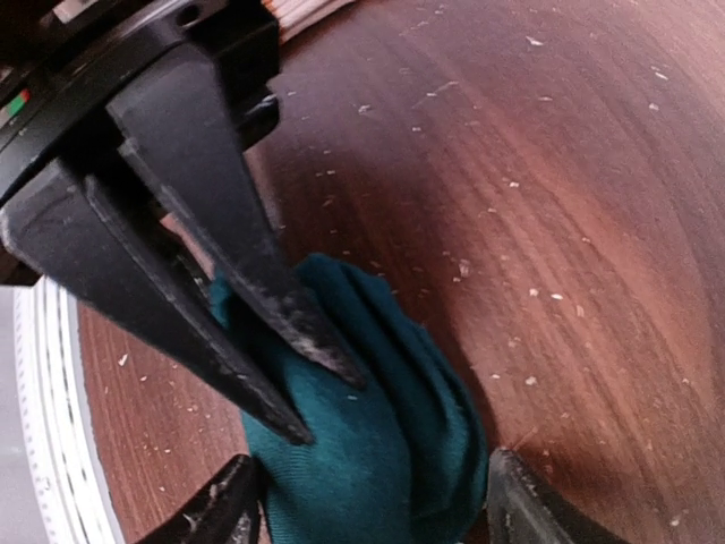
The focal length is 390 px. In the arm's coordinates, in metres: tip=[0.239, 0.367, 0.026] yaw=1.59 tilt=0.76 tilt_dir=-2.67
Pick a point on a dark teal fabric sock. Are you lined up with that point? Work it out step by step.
Dark teal fabric sock: at (393, 467)
Spot straight below the gripper: (373, 476)
Error right in the picture ≈ 0.010 m
Error up in the picture ≈ 0.006 m
Picture right, in the arm's axes = (cos(yaw), sin(yaw)) = (cos(1.59), sin(1.59)) = (-0.019, 1.000)
Picture up, in the arm's axes = (-sin(yaw), cos(yaw)) = (-1.000, -0.019)
Move = error right × picture right + error up × picture up = 0.010 × (-0.019, 1.000) + 0.006 × (-1.000, -0.019) = (-0.006, 0.010) m
Target = tip + move = (0.239, 0.367) + (-0.006, 0.010) = (0.233, 0.377) m
Length of the move = √((-0.006)² + 0.010²) = 0.012 m
Lined up (within 0.02 m)? 0.012 < 0.02, so yes
